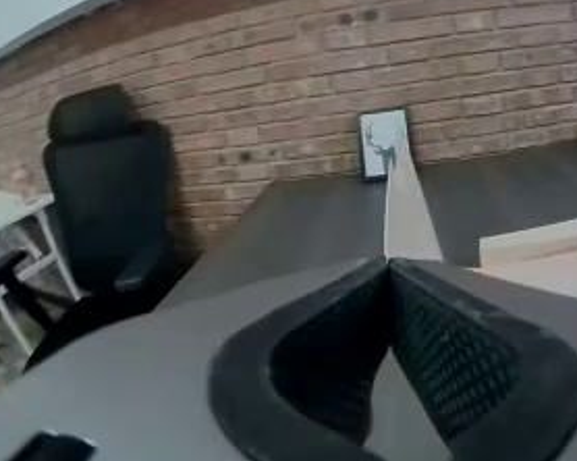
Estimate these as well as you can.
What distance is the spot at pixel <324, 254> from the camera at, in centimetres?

~58.6 cm

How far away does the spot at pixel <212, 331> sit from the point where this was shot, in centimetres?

~8.4 cm

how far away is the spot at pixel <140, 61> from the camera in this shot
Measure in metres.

~0.950 m

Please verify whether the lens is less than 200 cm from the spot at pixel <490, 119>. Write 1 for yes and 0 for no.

1

